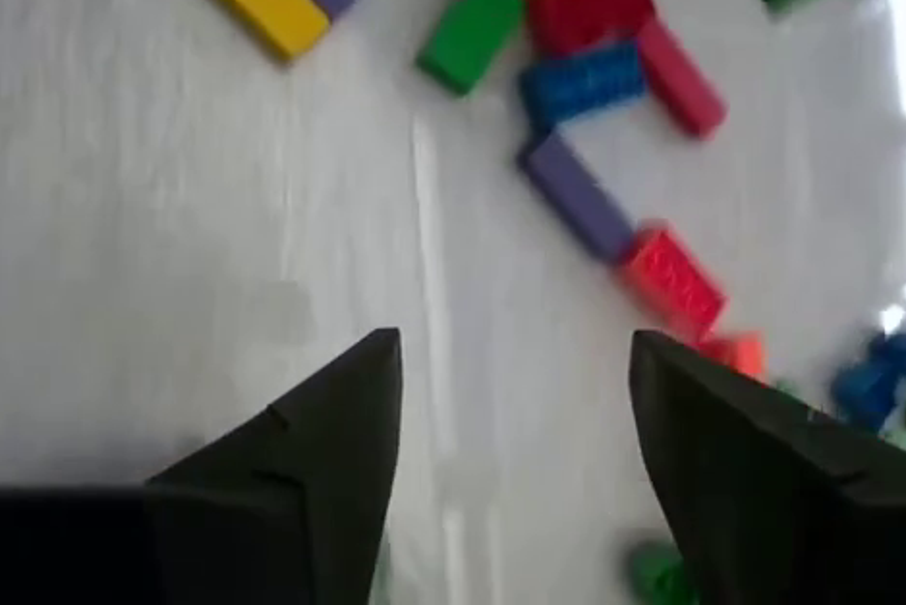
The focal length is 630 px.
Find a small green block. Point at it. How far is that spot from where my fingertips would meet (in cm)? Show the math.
Where the fingertips would meet: pixel (512, 362), depth ≈ 10.9 cm
Small green block: pixel (472, 28), depth ≈ 31.0 cm
Forward = object depth − fingertip depth = 31.0 − 10.9 = 20.1 cm
Right of the fingertips ≈ 0.0 cm
Down from the fingertips ≈ -13.2 cm
Straight-line distance = √(forward² + right² + down²) = √(20.1² + 0.0² + (-13.2)²) = 24.0 cm
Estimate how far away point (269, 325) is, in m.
0.285
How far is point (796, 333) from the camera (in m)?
0.415
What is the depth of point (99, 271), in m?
0.259
